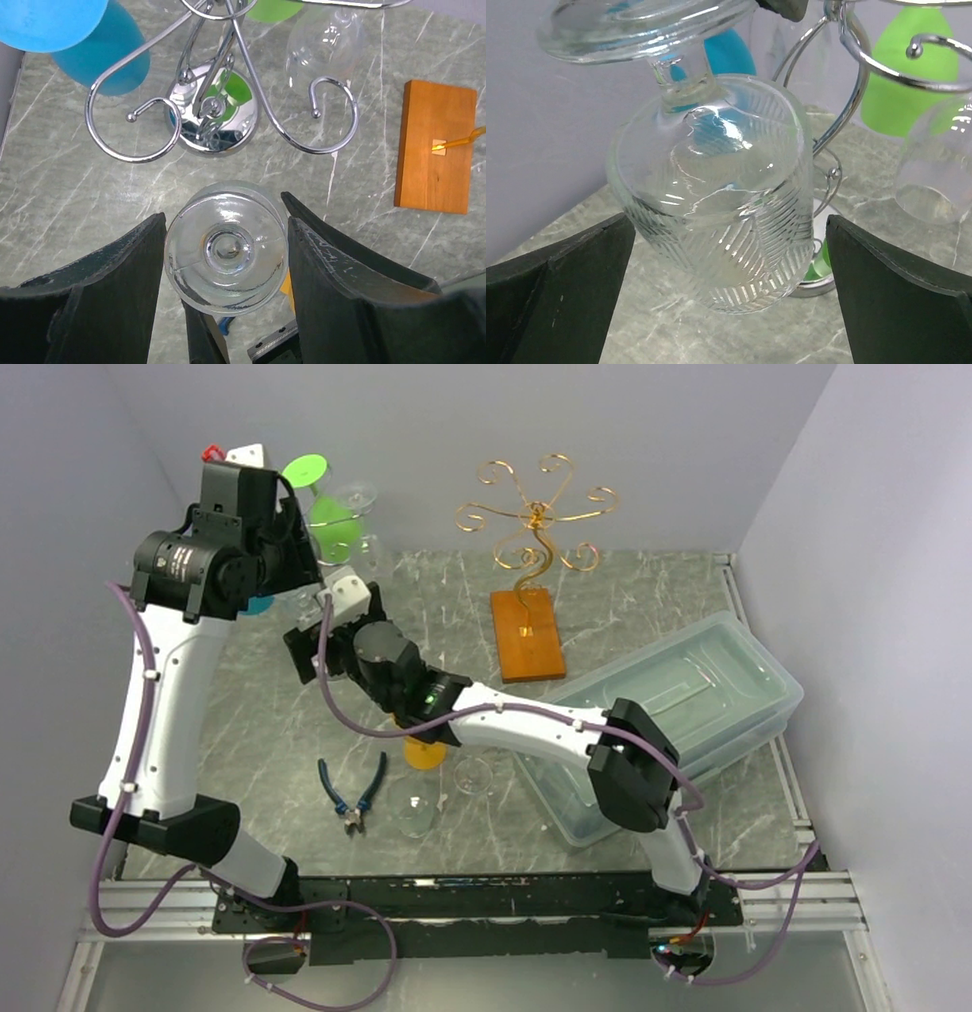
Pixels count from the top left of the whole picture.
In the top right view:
> Can you tell me whether the surface at (545, 192) or the surface at (860, 74) is closer to the camera?
(A) the surface at (860, 74) (B) the surface at (545, 192)
(A) the surface at (860, 74)
> Has the surface at (962, 285) got more than 2 in of space between it and the camera?
(A) Yes (B) No
(A) Yes
> In three-dimensional space, how far apart are the surface at (500, 320) and the surface at (545, 192)?
(A) 28.9 in (B) 18.9 in
(B) 18.9 in
> Find the real distance, not the image one, between the surface at (860, 74) and the surface at (757, 119).
(A) 4.3 in (B) 7.8 in (C) 14.1 in
(B) 7.8 in
> Is the surface at (919, 147) or is the surface at (500, 320) the farther one from the camera?
(A) the surface at (919, 147) (B) the surface at (500, 320)
(A) the surface at (919, 147)
> Can you tell how far the surface at (924, 177) is from the camera?
(A) 9.7 in (B) 5.9 in
(A) 9.7 in
> How much distance separates the camera from the surface at (757, 119)?
(A) 2.7 in (B) 4.0 in
(B) 4.0 in
